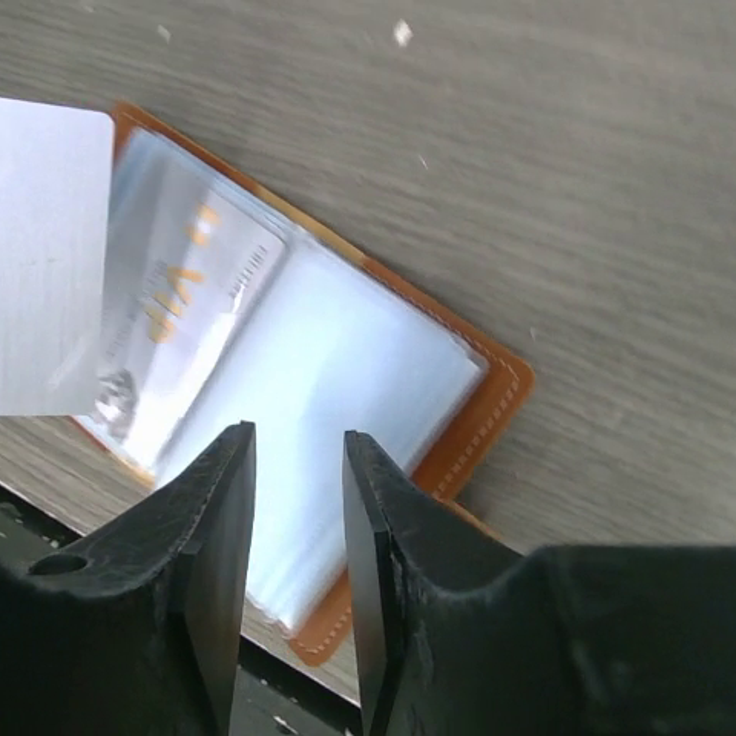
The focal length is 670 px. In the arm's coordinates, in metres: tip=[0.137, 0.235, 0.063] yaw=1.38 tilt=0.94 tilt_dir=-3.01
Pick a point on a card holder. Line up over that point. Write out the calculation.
Card holder: at (443, 460)
Where the gripper would land: (336, 433)
Error right in the picture ~ 0.027 m
Error up in the picture ~ -0.007 m
Picture right, in the arm's axes = (cos(yaw), sin(yaw)) = (cos(1.38), sin(1.38)) = (0.190, 0.982)
Picture up, in the arm's axes = (-sin(yaw), cos(yaw)) = (-0.982, 0.190)
Move = error right * picture right + error up * picture up = 0.027 * (0.190, 0.982) + (-0.007) * (-0.982, 0.190) = (0.012, 0.025) m
New position = tip + move = (0.137, 0.235) + (0.012, 0.025) = (0.149, 0.260) m
Length of the move = sqrt(0.012**2 + 0.025**2) = 0.028 m
Lined up before the move (within 0.02 m)? 0.028 >= 0.02, so no
